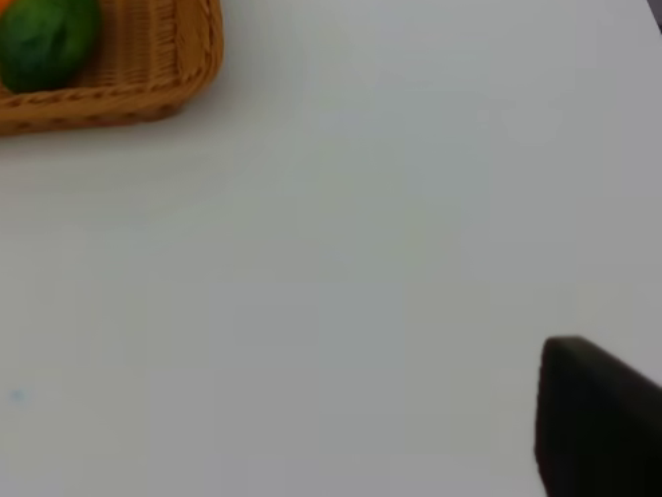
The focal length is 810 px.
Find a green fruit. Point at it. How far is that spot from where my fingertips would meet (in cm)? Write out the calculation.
Where the fingertips would meet: at (253, 380), depth ≈ 12.0 cm
Green fruit: at (43, 38), depth ≈ 53.0 cm
Ahead = object depth − fingertip depth = 53.0 − 12.0 = 41.0 cm
Right of the fingertips ≈ -12.7 cm
Down from the fingertips ≈ -12.0 cm
Total distance = √(ahead² + right² + down²) = √(41.0² + (-12.7)² + (-12.0)²) = 44.6 cm
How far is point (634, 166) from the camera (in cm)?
53.3
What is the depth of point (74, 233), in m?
0.532
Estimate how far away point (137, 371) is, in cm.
48.1
